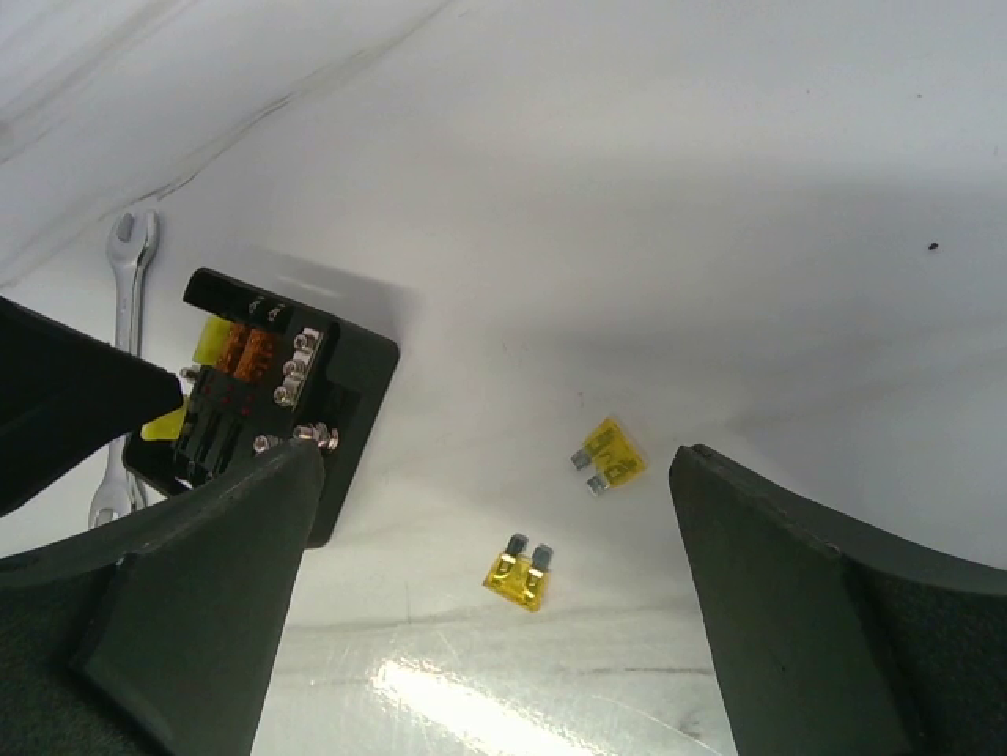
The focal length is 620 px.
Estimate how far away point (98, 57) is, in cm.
37.9
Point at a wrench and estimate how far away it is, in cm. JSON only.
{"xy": [120, 496], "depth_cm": 28.0}
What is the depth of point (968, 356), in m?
0.15
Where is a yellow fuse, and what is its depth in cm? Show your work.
Pixel: (520, 578)
Edges: (497, 558), (546, 582)
Apparent size = √((546 − 497)² + (582 − 558)²) = 55 px
True size ≈ 1.8 cm
Depth = focal length × true size ÷ apparent size = 620 × 1.8 ÷ 55 = 20.3 cm
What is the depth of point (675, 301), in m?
0.19
